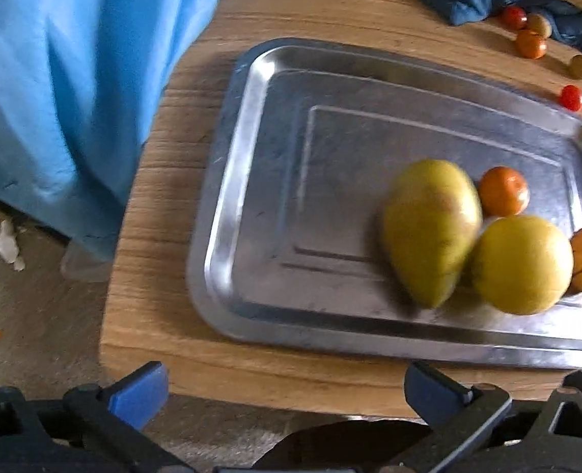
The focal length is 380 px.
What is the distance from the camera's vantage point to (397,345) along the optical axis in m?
0.181

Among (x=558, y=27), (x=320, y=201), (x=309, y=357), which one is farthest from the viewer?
(x=558, y=27)

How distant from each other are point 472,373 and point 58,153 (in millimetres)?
302

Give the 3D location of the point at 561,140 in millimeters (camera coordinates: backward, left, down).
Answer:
(-243, -220, -85)

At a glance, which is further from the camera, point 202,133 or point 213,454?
point 213,454

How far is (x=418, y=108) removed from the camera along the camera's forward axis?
0.243 m

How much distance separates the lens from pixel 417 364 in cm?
12.4

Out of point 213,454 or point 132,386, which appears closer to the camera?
point 132,386

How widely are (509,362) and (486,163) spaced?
13.3 centimetres

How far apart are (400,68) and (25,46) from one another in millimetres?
236

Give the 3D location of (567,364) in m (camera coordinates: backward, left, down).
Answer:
(-0.175, -0.171, 0.073)

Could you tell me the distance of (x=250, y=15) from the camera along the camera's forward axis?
0.900 ft

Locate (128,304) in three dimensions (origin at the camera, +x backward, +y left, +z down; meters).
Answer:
(-0.197, 0.093, 0.037)

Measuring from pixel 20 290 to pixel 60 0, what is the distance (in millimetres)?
1088

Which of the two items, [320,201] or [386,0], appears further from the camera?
[386,0]

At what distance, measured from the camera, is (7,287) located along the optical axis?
3.058ft

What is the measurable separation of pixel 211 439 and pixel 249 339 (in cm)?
81.3

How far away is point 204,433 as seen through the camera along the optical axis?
0.834m

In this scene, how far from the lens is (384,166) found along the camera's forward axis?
228 millimetres

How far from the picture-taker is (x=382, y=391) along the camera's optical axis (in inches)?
7.34

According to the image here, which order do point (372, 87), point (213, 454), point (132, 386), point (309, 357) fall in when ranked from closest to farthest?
point (132, 386), point (309, 357), point (372, 87), point (213, 454)

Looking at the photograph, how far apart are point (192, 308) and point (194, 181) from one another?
77 mm

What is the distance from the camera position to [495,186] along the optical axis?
20.3cm
